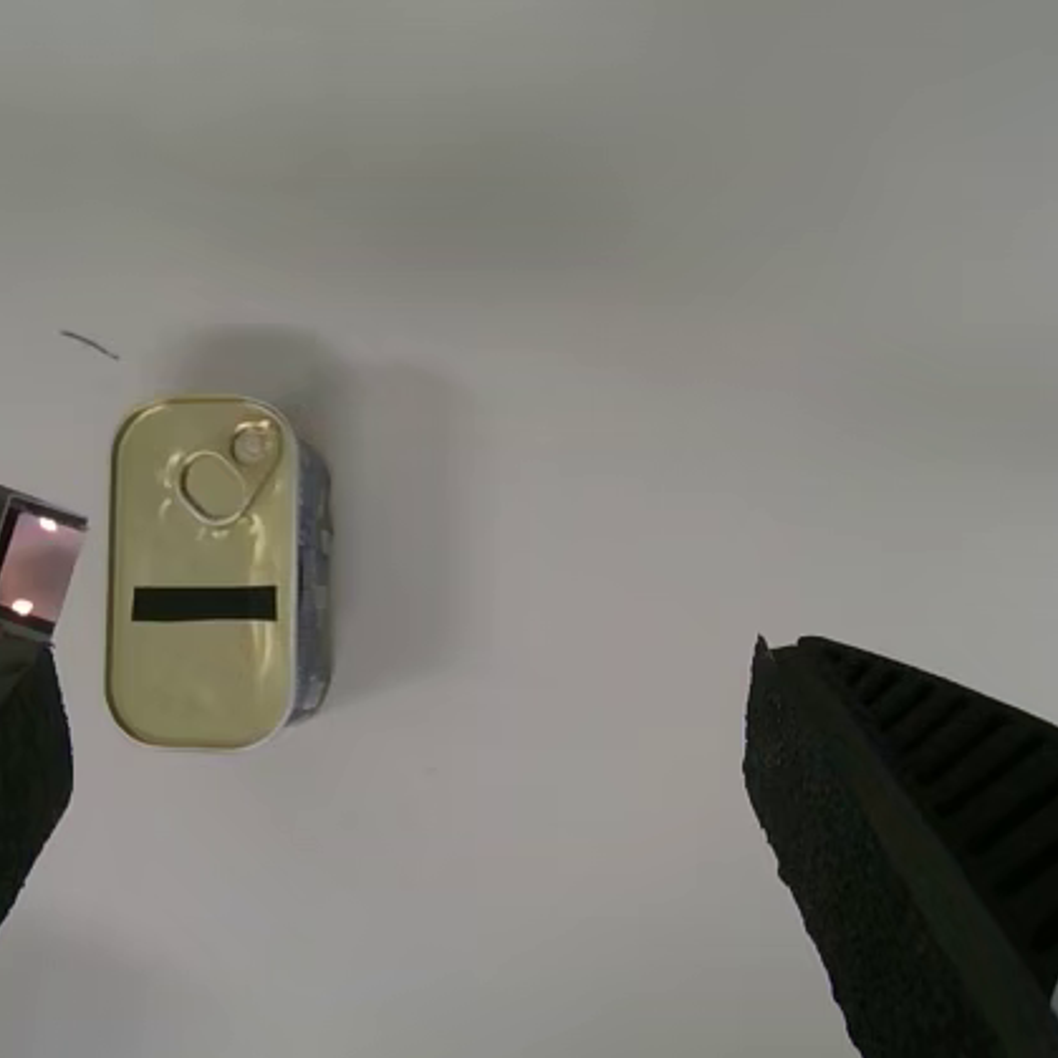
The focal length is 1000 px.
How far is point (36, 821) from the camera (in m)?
0.106
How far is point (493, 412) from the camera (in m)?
0.324
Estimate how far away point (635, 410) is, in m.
0.319
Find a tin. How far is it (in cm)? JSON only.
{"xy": [205, 609], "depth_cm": 28.1}
